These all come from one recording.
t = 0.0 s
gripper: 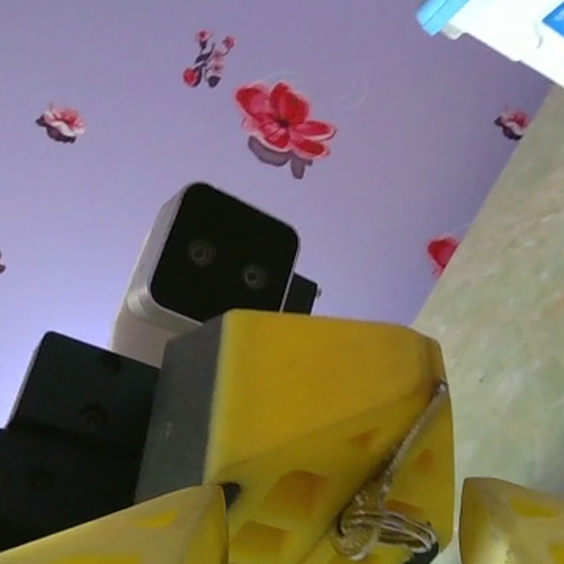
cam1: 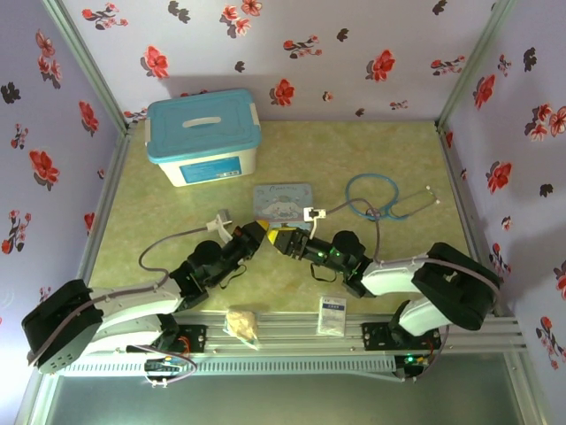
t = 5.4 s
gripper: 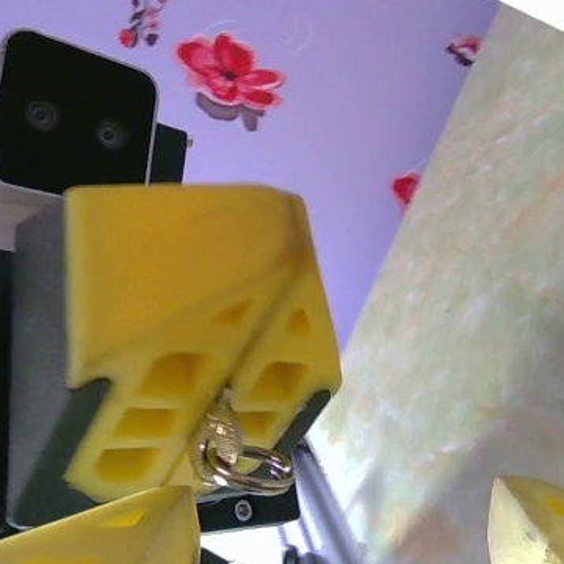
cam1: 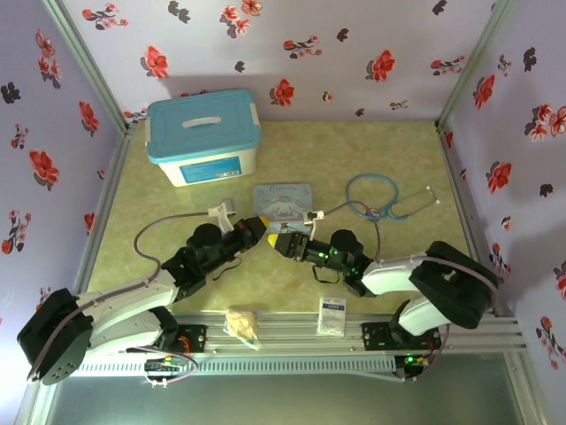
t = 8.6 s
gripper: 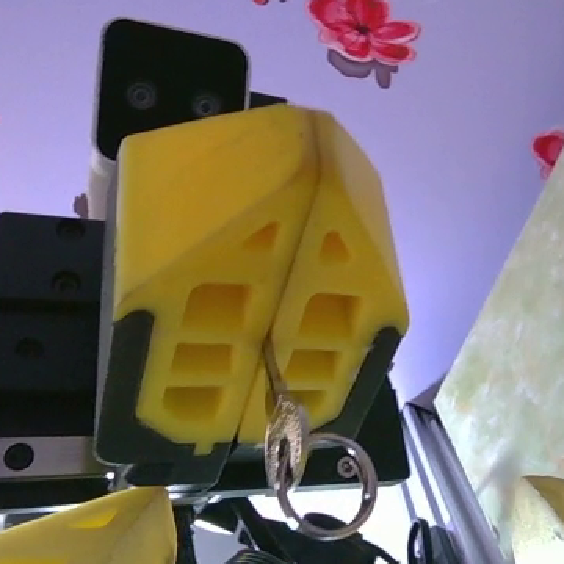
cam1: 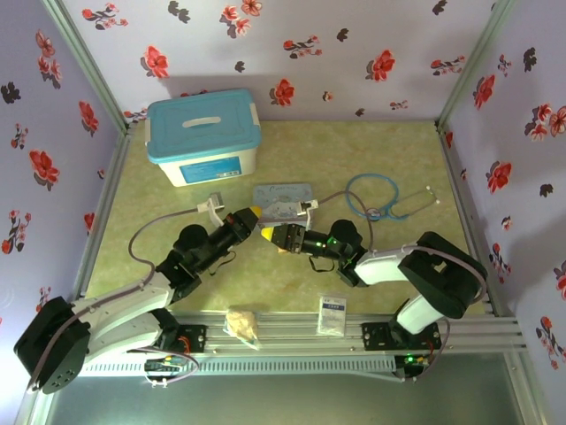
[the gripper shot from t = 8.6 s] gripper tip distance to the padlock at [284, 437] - 0.025 meters
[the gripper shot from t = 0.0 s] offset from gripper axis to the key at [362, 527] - 0.003 meters right / 0.009 meters down
